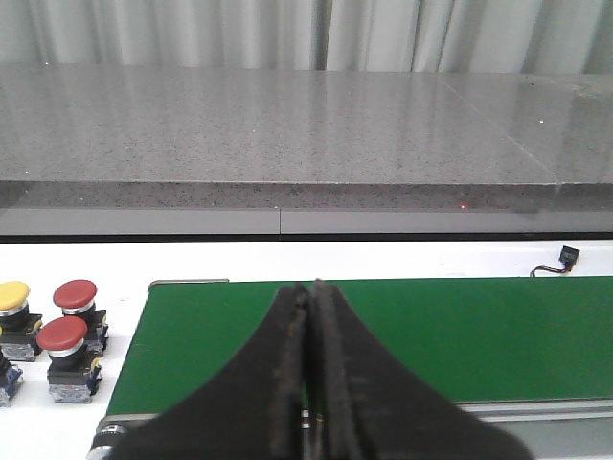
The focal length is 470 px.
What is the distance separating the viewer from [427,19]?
112.7 cm

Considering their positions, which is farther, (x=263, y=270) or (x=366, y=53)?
(x=366, y=53)

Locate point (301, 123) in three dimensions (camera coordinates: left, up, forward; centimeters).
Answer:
(1.1, 14.8, 81.4)

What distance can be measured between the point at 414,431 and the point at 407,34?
1191mm

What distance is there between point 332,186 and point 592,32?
99.3 centimetres

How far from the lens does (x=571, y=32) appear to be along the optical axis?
3.924 ft

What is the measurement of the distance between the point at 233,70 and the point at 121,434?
0.949 metres

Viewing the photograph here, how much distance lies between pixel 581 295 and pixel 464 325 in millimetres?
136

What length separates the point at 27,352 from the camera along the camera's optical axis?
0.456 meters

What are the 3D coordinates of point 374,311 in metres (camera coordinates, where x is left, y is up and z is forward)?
(-0.062, -0.096, 0.439)

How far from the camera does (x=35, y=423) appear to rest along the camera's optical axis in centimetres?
40.5

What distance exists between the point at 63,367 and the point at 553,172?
635 millimetres

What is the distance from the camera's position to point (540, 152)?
0.729 metres

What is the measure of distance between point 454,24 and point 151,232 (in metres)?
0.891

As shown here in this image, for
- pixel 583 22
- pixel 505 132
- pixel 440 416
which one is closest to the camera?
pixel 440 416

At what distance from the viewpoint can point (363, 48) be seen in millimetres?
1146

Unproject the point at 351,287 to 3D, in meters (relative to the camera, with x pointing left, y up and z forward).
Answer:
(-0.044, -0.078, 0.468)

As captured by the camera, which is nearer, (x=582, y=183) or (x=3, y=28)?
(x=582, y=183)

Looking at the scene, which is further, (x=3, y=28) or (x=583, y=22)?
(x=583, y=22)

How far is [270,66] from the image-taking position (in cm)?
116.8

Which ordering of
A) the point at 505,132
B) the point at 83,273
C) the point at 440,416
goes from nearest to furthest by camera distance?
the point at 440,416, the point at 83,273, the point at 505,132

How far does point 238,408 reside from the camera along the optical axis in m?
0.061

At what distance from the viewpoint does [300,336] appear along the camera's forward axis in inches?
3.58
